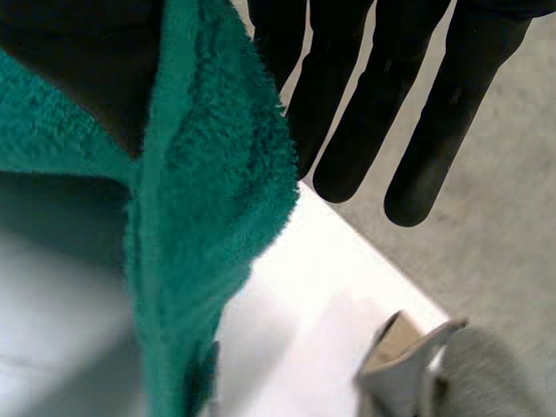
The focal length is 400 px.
<question>In this image, is the spot at (54,333) over 140 millimetres away from the camera? Yes or no?</question>
<answer>Yes</answer>
<question>Next, the distance between the spot at (55,191) and the spot at (374,317).</question>
<answer>Approx. 342 millimetres</answer>
<question>Distance from camera to the spot at (507,259): does it exceed 1400 millimetres? Yes or no?</question>
<answer>No</answer>
<question>Tell me which of the spot at (46,292) and the spot at (374,317) is more distant from the lens.</question>
<answer>The spot at (374,317)</answer>
<question>Which lies at the greater depth: the spot at (458,283) or the spot at (245,328)?</question>
<answer>The spot at (458,283)</answer>
<question>The spot at (55,191) is how far from the camera?</question>
<answer>Approx. 275 millimetres</answer>
<question>How far is the spot at (458,283) from the spot at (507,259)?</question>
<answer>Approx. 79 millimetres</answer>
